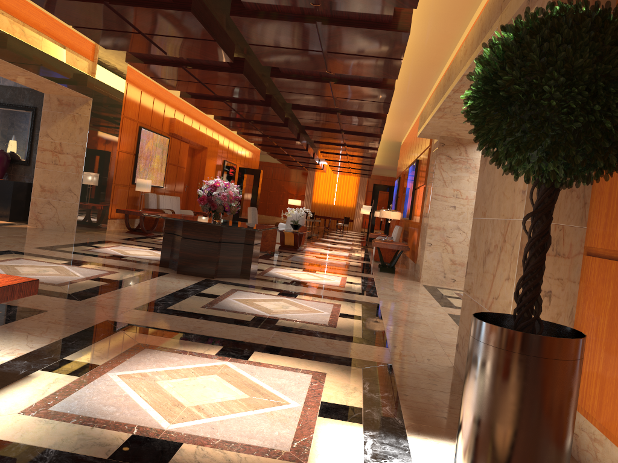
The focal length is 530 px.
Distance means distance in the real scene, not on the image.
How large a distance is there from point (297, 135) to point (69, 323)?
47.2ft

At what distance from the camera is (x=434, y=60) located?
10.1 meters

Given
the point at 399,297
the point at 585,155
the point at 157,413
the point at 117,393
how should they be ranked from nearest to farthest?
the point at 585,155 < the point at 157,413 < the point at 117,393 < the point at 399,297

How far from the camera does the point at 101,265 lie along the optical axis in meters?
7.06

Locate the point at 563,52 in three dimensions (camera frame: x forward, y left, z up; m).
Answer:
(1.66, -0.79, 0.49)

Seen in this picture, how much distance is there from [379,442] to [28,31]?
29.0ft

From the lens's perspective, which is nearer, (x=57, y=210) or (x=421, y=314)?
(x=421, y=314)

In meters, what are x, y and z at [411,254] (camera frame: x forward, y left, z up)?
(11.66, -2.23, -0.97)

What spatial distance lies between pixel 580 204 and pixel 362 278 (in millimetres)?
6501

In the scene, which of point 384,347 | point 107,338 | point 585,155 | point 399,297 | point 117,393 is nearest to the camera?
point 585,155

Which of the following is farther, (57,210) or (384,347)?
(57,210)

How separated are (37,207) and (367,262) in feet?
23.8

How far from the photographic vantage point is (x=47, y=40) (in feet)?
30.4

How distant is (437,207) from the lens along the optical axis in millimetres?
9838

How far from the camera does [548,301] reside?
2.95 metres

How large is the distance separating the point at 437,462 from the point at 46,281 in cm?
454

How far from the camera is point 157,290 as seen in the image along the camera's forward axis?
585 centimetres

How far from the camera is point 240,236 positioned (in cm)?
745

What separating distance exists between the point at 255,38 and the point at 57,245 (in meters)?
4.58

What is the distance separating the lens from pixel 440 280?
9822mm

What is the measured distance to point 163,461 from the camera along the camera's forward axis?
219 centimetres

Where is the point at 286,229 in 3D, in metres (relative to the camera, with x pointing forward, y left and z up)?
(13.28, 0.55, -0.49)

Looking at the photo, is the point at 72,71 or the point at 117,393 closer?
the point at 117,393
